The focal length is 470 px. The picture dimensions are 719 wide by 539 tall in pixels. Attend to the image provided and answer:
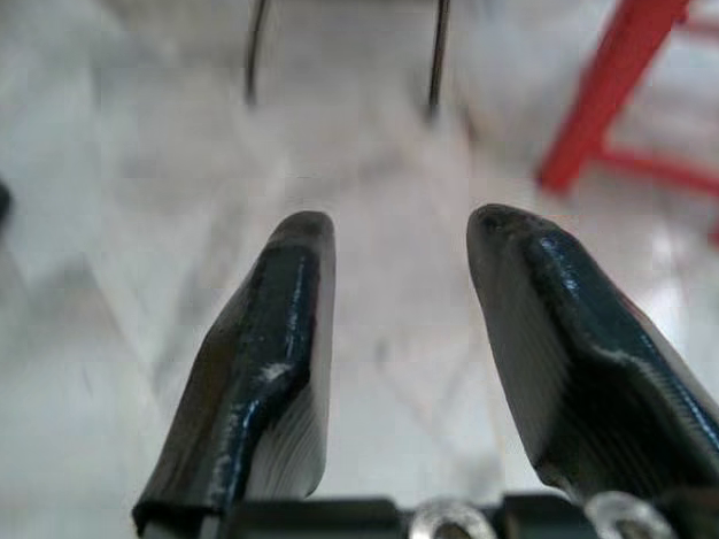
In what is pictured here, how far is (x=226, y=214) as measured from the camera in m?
0.937

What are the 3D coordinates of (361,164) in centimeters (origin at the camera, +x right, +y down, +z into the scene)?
(0.3, -21.2, 93.7)

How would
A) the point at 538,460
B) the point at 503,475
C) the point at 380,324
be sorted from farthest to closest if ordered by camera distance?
the point at 380,324
the point at 503,475
the point at 538,460

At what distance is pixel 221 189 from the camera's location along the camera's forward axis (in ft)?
3.171

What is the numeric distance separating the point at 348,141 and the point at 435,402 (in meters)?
0.547

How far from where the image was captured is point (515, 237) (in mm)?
73

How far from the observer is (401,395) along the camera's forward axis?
0.759 m

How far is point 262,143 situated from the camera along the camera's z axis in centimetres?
100.4

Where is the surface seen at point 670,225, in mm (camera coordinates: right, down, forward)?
(570, -80, 849)

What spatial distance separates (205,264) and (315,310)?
0.890 metres

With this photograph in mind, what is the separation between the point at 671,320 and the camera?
80.2 cm

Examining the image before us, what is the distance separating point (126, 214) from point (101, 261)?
0.370 ft

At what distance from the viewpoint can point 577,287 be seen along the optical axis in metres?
0.061

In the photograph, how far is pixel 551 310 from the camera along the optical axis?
0.199 ft

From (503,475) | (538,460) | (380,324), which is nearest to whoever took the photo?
(538,460)

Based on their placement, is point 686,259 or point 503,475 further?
point 686,259

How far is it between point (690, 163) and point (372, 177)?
1.974 feet

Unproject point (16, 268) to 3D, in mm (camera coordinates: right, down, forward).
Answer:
(-722, -3, 972)

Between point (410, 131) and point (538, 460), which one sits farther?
point (410, 131)

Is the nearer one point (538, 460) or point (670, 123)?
point (538, 460)

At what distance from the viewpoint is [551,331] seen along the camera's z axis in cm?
6.0

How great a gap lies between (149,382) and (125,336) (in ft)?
0.355

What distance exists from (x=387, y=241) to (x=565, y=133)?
0.360 m
